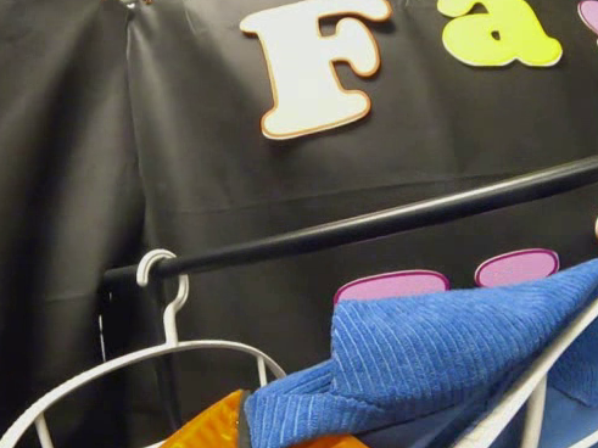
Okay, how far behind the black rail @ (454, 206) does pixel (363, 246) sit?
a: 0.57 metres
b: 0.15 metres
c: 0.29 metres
c: 0.29 metres
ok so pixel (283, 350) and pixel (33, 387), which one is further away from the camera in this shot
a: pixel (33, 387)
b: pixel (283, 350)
b: pixel (283, 350)
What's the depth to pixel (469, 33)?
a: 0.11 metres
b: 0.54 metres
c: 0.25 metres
b: 0.54 metres
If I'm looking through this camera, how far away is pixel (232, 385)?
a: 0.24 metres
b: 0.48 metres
b: 0.48 metres
